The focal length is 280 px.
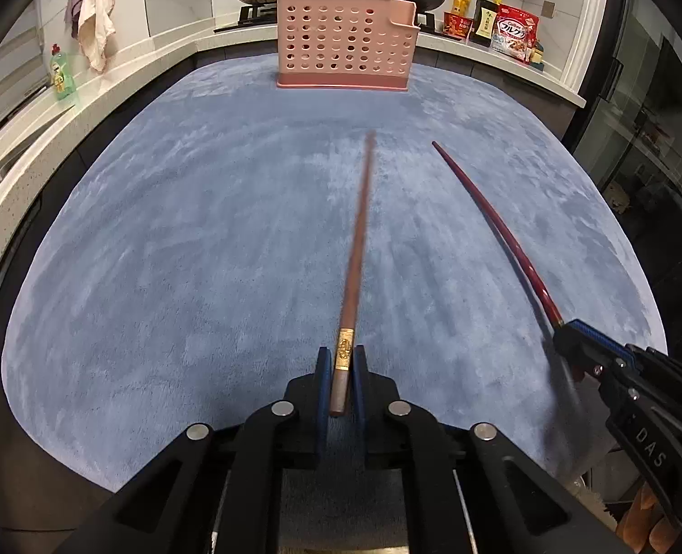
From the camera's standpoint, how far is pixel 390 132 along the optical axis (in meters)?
0.243

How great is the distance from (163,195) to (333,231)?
13.9 cm

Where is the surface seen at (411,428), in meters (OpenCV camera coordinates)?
(0.020, 0.043, 0.069)

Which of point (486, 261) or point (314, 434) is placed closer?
point (314, 434)

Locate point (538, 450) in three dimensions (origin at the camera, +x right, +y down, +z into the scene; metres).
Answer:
(0.108, 0.094, 0.100)

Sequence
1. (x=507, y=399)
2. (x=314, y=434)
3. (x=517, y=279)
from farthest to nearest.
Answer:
(x=517, y=279)
(x=507, y=399)
(x=314, y=434)

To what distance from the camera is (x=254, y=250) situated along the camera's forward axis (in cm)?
15.5

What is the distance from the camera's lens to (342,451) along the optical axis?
0.103 meters

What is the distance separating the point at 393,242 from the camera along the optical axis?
6.52 inches

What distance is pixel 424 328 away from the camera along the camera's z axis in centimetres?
13.7

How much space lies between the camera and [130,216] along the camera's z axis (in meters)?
0.166

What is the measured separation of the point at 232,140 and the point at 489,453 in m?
0.275

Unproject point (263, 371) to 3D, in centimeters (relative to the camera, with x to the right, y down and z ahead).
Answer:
(-3.6, 4.4, 12.0)

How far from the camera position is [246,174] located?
0.630ft

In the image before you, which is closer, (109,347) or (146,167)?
(109,347)

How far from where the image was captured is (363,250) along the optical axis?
0.527 ft

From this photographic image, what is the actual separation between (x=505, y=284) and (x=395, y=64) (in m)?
0.323

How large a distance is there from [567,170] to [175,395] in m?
0.476

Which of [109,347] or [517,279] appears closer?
[109,347]

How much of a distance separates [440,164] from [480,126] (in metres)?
0.145

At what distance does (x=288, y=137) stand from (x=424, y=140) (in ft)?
0.425

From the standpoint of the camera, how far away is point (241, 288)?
0.464 ft

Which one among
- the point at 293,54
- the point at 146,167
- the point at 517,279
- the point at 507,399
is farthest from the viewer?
the point at 293,54
